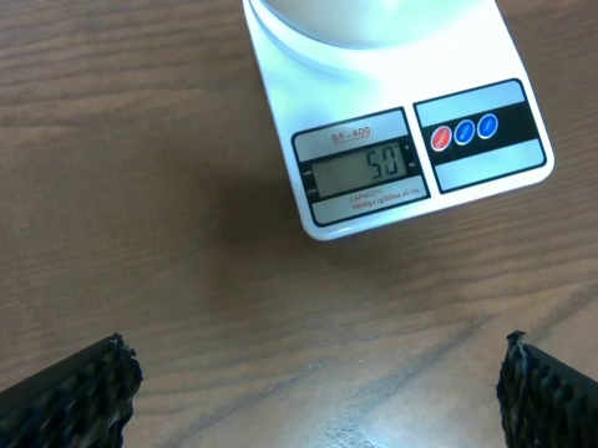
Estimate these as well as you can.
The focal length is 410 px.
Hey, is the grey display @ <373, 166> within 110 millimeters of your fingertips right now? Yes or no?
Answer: No.
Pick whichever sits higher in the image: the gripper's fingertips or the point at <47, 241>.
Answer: The point at <47, 241> is higher in the image.
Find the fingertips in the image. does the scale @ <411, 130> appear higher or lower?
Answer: In the image, the scale @ <411, 130> appears higher than the fingertips.
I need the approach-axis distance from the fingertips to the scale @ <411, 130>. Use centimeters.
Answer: 16.0 centimeters along the approach axis.
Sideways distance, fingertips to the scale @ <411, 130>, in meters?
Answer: Something like 0.052 meters to the right.
